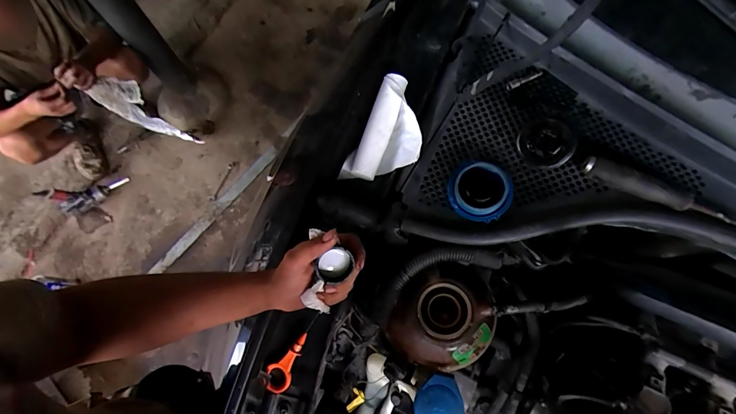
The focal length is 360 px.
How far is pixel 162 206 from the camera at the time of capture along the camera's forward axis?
146.8 cm

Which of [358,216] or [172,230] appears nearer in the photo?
[358,216]

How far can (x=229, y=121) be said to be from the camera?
1569 mm

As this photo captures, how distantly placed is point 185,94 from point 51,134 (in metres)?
0.49

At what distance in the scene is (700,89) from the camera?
0.44 metres

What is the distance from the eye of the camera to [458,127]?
49.0 cm

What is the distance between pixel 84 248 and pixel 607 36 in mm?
1739

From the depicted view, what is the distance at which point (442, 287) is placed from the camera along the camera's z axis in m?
0.48

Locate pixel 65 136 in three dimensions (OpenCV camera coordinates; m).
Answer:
(-1.042, -0.242, 1.248)

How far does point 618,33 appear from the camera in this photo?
18.03 inches

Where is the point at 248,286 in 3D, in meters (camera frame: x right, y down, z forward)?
(-0.139, 0.092, 0.421)

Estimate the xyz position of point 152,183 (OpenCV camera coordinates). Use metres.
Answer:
(-0.899, -0.098, 1.512)

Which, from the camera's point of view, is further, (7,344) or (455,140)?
(455,140)

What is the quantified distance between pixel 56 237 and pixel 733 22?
6.321 ft

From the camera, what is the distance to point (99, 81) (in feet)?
3.53

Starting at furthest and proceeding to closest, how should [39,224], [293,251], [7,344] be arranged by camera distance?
1. [39,224]
2. [293,251]
3. [7,344]

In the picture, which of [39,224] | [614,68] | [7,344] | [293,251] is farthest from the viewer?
[39,224]

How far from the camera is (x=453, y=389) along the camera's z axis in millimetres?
464

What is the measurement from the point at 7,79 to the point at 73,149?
1.169ft

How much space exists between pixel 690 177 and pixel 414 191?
328 mm

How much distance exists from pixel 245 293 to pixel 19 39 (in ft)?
4.12

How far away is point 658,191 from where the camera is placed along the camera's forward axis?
1.353 feet

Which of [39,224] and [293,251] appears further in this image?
[39,224]
